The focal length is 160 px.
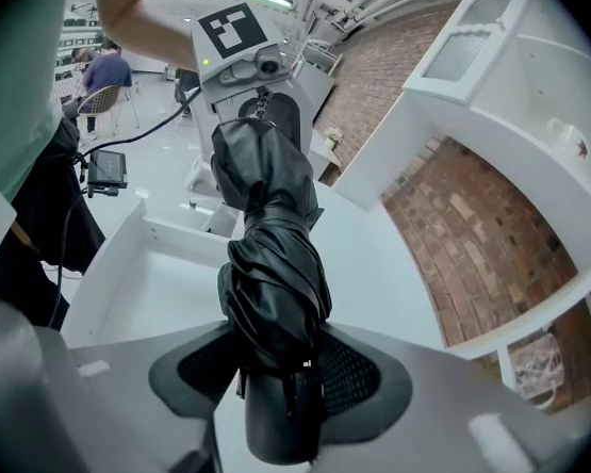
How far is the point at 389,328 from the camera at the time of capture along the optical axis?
44.1cm

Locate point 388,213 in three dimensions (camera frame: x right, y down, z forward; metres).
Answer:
(0.490, -0.123, 0.804)

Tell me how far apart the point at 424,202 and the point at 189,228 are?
2.936 ft

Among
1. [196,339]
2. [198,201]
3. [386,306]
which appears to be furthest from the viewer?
[198,201]

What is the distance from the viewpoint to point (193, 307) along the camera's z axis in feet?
1.026

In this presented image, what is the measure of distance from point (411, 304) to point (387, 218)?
1.430ft

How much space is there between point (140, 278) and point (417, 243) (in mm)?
958

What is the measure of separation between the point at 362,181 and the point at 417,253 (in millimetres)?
441

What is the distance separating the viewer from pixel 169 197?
1.229 meters

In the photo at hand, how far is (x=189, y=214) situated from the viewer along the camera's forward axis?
121.6 cm

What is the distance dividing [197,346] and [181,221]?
143.1 centimetres

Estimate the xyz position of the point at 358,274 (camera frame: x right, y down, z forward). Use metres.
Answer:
(0.221, 0.130, 0.544)

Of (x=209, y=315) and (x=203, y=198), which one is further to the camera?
(x=203, y=198)

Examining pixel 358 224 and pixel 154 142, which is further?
pixel 154 142

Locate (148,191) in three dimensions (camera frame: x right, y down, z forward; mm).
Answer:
(-1373, -450, 1163)

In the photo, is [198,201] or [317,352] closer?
[317,352]

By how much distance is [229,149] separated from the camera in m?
0.129

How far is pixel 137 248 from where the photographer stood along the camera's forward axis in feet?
1.012

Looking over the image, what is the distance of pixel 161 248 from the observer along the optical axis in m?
0.344

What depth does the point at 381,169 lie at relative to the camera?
0.757m

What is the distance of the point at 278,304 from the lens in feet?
0.299

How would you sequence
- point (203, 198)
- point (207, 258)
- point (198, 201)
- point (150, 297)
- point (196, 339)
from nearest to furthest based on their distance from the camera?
point (196, 339)
point (150, 297)
point (207, 258)
point (203, 198)
point (198, 201)

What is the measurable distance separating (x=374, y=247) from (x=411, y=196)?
0.323m
